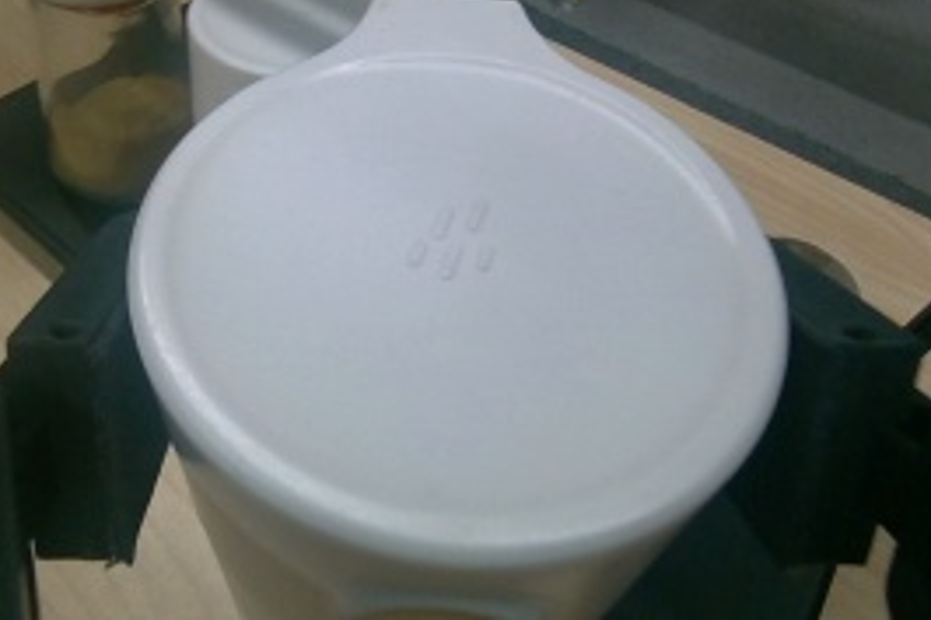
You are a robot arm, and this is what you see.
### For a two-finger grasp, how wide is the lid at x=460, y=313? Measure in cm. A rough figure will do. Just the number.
6

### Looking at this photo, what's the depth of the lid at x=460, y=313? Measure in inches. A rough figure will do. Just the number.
3

